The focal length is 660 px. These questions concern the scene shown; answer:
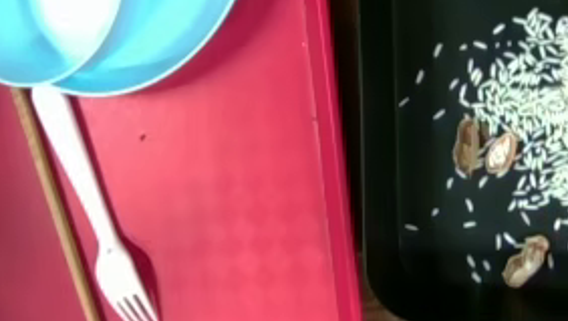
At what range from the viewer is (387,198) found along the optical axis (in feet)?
1.051

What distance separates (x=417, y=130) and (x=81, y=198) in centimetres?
19.6

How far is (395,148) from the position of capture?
324 millimetres

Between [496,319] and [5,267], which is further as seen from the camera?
[5,267]

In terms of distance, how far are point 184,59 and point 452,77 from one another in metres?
0.133

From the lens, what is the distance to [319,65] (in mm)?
326

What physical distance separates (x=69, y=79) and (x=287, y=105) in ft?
0.414

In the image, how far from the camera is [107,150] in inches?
14.81

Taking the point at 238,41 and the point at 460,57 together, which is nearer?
the point at 460,57

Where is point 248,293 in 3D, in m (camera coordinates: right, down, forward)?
(-0.019, 0.072, 0.357)

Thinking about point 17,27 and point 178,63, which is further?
point 17,27

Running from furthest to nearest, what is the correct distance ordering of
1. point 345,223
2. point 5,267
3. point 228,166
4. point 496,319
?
point 5,267
point 228,166
point 345,223
point 496,319

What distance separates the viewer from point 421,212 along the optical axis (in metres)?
0.323

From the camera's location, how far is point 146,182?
37.0 centimetres

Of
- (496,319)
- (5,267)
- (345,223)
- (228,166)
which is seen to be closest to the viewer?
(496,319)

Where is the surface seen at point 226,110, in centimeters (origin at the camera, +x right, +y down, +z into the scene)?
(-3.1, -2.7, 35.1)

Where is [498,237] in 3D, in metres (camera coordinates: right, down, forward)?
(0.102, 0.036, 0.313)

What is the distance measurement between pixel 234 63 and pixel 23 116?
0.137 metres

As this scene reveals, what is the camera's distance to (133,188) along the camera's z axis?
37.3 centimetres

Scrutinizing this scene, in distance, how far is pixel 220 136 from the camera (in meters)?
0.354

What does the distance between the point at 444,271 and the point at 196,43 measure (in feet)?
0.553

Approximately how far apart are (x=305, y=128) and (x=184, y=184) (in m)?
0.076

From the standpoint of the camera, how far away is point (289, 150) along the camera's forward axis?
1.123 feet
